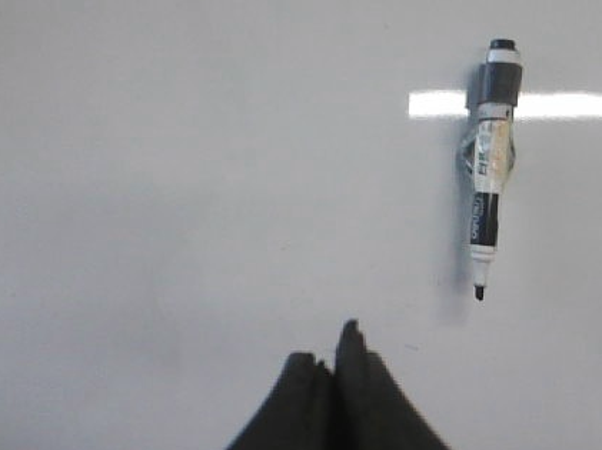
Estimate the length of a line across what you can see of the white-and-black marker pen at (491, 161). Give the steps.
Physical size ≈ 13.7 cm
Endpoints: (477, 297), (504, 39)
Size in pixels = √((504 − 477)² + (297 − 39)²) = 259 px
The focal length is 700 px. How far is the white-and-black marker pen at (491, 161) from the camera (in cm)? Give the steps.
Distance = focal length × physical size ÷ size in pixels = 700 × 13.7 ÷ 259 = 37.0 cm
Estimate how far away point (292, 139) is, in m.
0.40
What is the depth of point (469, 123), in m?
0.40
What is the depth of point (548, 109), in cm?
39.6
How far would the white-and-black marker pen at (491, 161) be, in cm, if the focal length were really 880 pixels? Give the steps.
Distance = focal length × physical size ÷ size in pixels = 880 × 13.7 ÷ 259 = 46.5 cm
